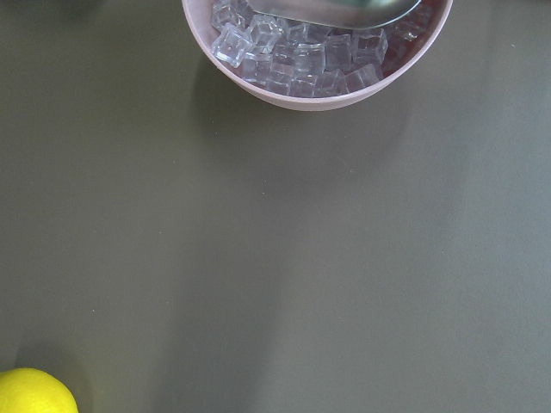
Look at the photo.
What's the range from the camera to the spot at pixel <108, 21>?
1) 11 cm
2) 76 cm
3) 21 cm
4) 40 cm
4
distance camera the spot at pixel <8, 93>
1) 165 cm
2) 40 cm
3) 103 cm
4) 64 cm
2
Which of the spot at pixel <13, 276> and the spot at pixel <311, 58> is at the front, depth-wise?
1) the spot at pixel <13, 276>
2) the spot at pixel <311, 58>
2
